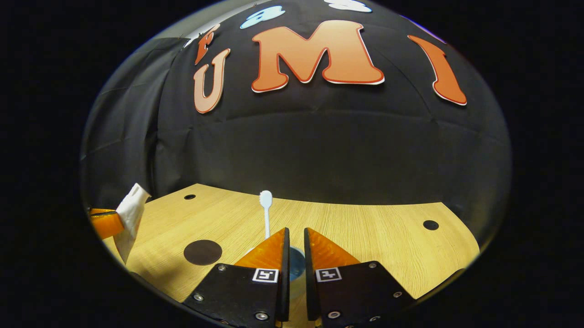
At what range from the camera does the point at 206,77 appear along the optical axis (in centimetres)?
43.5

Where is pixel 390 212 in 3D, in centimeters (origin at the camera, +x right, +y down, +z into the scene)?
(29.9, 15.3, 35.6)

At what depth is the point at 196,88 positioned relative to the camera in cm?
47.9

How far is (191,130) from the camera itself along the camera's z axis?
57.9 centimetres

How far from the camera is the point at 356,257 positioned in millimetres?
217

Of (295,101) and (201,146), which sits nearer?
(295,101)

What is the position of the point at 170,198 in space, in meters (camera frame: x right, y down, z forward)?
(-0.547, 0.154, 0.464)

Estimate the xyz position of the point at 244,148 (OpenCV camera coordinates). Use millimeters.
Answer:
(-168, -79, 485)

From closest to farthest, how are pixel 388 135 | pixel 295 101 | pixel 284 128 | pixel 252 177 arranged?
pixel 388 135 < pixel 295 101 < pixel 284 128 < pixel 252 177

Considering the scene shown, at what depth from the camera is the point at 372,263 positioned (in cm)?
6.2

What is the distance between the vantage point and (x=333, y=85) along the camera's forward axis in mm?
300

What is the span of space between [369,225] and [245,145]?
475 millimetres

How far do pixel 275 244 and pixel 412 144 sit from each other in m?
0.398

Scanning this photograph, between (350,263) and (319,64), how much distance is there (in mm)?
435

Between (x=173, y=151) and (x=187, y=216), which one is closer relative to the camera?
(x=187, y=216)

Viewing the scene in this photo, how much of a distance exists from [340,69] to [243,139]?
1.270ft

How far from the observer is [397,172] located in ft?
1.083

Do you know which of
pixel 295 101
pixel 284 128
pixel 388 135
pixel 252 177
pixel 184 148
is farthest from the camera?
pixel 184 148

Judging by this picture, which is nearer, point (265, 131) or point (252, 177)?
point (265, 131)

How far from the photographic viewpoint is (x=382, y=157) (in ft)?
1.092

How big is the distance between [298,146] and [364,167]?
0.198m

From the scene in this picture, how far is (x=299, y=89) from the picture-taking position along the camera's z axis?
1.107 feet

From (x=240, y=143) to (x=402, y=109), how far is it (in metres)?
0.515
